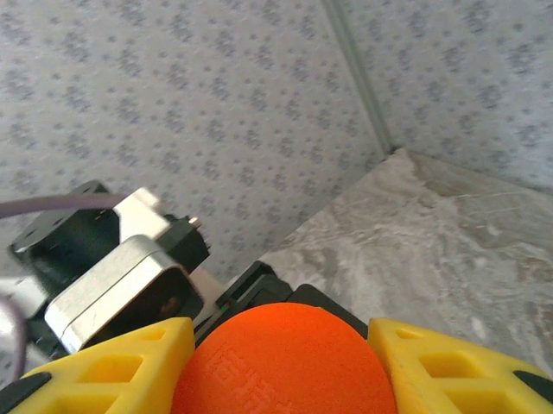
### Estimate depth: the round orange cap at (x=286, y=362). No need to be exact.
about 7 centimeters

### Work out how far point (x=151, y=291) is from the camera's viewpoint. No need to be exact.
about 11 centimeters

### Say the depth of point (x=242, y=172). No need to be exact.
about 78 centimeters

### Estimate the camera's range to point (x=373, y=140). No need to be exact.
about 89 centimeters

